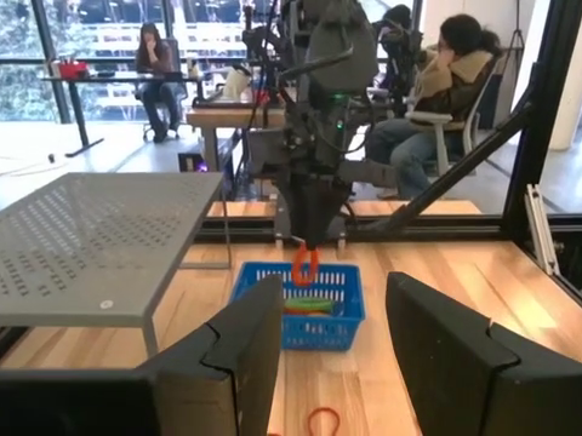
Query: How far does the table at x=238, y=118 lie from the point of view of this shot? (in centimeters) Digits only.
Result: 189.0
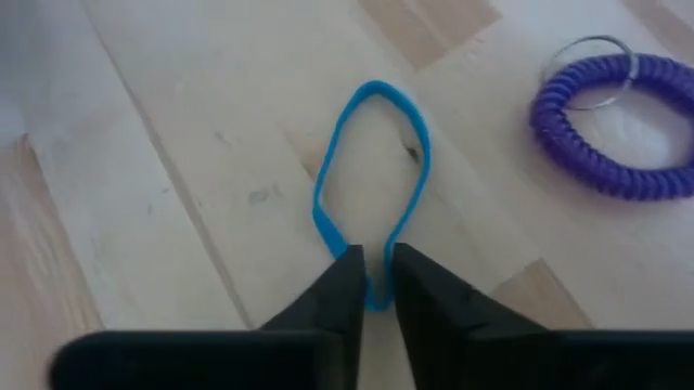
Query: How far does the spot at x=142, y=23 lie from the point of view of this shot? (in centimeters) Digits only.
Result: 14.7
